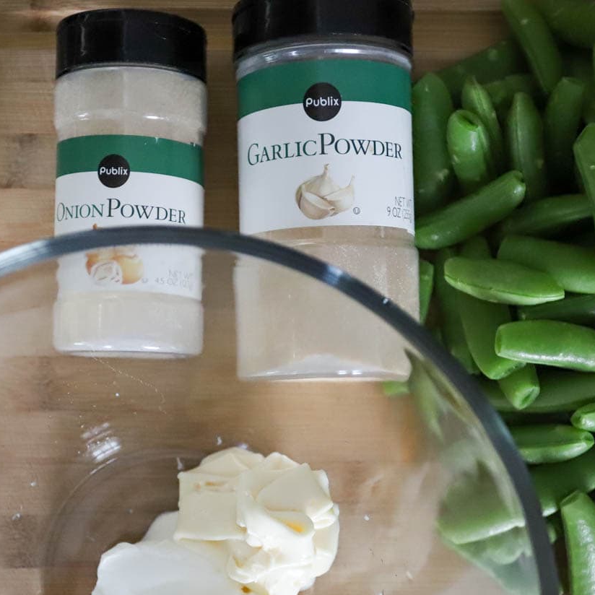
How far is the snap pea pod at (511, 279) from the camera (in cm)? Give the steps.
Opposite edges: (443, 269), (565, 294)
Physical size: about 4.5 cm
Size in the image = sqrt((565 - 443)^2 + (294 - 269)^2) = 125 px
Focal length: about 1590 px
Depth = focal length * physical size / size in the image = 1590 * 4.5 / 125 = 57.2 cm
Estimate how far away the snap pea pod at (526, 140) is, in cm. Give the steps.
Opposite edges: (521, 91), (530, 201)
Physical size: about 4.1 cm
Size in the image = sqrt((530 - 521)^2 + (201 - 91)^2) = 110 px
Depth = focal length * physical size / size in the image = 1590 * 4.1 / 110 = 59.3 cm
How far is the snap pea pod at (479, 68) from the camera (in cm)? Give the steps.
Opposite edges: (447, 87), (521, 53)
Physical size: about 3.1 cm
Size in the image = sqrt((521 - 447)^2 + (87 - 53)^2) = 81 px
Depth = focal length * physical size / size in the image = 1590 * 3.1 / 81 = 60.9 cm
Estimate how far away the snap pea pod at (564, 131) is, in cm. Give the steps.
Opposite edges: (569, 77), (554, 186)
Physical size: about 4.1 cm
Size in the image = sqrt((569 - 554)^2 + (186 - 77)^2) = 110 px
Depth = focal length * physical size / size in the image = 1590 * 4.1 / 110 = 59.3 cm
